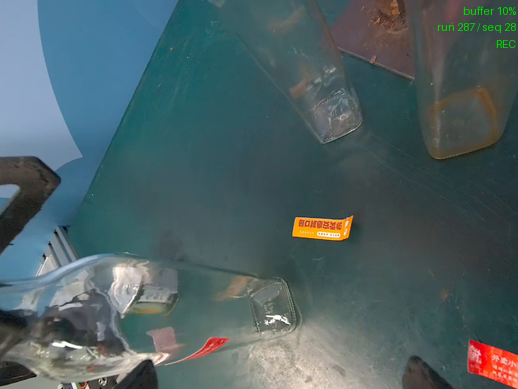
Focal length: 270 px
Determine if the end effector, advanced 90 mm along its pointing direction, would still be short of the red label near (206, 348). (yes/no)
No.
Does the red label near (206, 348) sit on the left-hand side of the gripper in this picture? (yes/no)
Yes.
